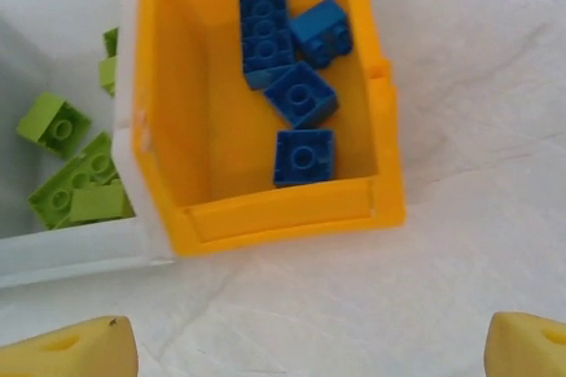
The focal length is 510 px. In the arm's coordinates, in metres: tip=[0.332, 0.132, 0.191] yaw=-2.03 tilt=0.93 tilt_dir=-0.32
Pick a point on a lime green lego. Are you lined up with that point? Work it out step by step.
Lime green lego: pixel (55, 125)
Spot straight below the gripper: (379, 376)
Offset right in the picture ≈ -0.188 m
Offset up in the picture ≈ 0.146 m
Picture right, in the arm's axes = (cos(yaw), sin(yaw)) = (cos(-2.03), sin(-2.03)) = (-0.443, -0.896)
Picture up, in the arm's axes = (-sin(yaw), cos(yaw)) = (0.896, -0.443)
Move = offset right * picture right + offset up * picture up = -0.188 * (-0.443, -0.896) + 0.146 * (0.896, -0.443) = (0.214, 0.104) m
New position = tip + move = (0.332, 0.132) + (0.214, 0.104) = (0.546, 0.236) m
Length of the move = sqrt(0.214^2 + 0.104^2) = 0.238 m
Lined up (within 0.02 m)? 0.238 >= 0.02, so no
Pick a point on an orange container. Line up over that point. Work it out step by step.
Orange container: pixel (205, 131)
Spot straight below the gripper: (379, 376)
Offset right in the picture ≈ -0.094 m
Offset up in the picture ≈ 0.138 m
Picture right, in the arm's axes = (cos(yaw), sin(yaw)) = (cos(-2.03), sin(-2.03)) = (-0.443, -0.896)
Picture up, in the arm's axes = (-sin(yaw), cos(yaw)) = (0.896, -0.443)
Move = offset right * picture right + offset up * picture up = -0.094 * (-0.443, -0.896) + 0.138 * (0.896, -0.443) = (0.165, 0.023) m
New position = tip + move = (0.332, 0.132) + (0.165, 0.023) = (0.497, 0.155) m
Length of the move = sqrt(0.165^2 + 0.023^2) = 0.167 m
Lined up before moving (within 0.02 m)? 0.167 >= 0.02, so no
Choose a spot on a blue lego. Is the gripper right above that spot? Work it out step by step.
Blue lego: pixel (302, 150)
Spot straight below the gripper: (379, 376)
Offset right in the picture ≈ -0.031 m
Offset up in the picture ≈ 0.113 m
Picture right, in the arm's axes = (cos(yaw), sin(yaw)) = (cos(-2.03), sin(-2.03)) = (-0.443, -0.896)
Picture up, in the arm's axes = (-sin(yaw), cos(yaw)) = (0.896, -0.443)
Move = offset right * picture right + offset up * picture up = -0.031 * (-0.443, -0.896) + 0.113 * (0.896, -0.443) = (0.115, -0.022) m
New position = tip + move = (0.332, 0.132) + (0.115, -0.022) = (0.447, 0.110) m
Length of the move = sqrt(0.115^2 + (-0.022)^2) = 0.117 m
Lined up (within 0.02 m)? 0.117 >= 0.02, so no
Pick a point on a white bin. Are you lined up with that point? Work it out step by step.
White bin: pixel (29, 25)
Spot straight below the gripper: (379, 376)
Offset right in the picture ≈ -0.211 m
Offset up in the picture ≈ 0.216 m
Picture right, in the arm's axes = (cos(yaw), sin(yaw)) = (cos(-2.03), sin(-2.03)) = (-0.443, -0.896)
Picture up, in the arm's axes = (-sin(yaw), cos(yaw)) = (0.896, -0.443)
Move = offset right * picture right + offset up * picture up = -0.211 * (-0.443, -0.896) + 0.216 * (0.896, -0.443) = (0.287, 0.093) m
New position = tip + move = (0.332, 0.132) + (0.287, 0.093) = (0.619, 0.225) m
Length of the move = sqrt(0.287^2 + 0.093^2) = 0.302 m
Lined up (within 0.02 m)? 0.302 >= 0.02, so no
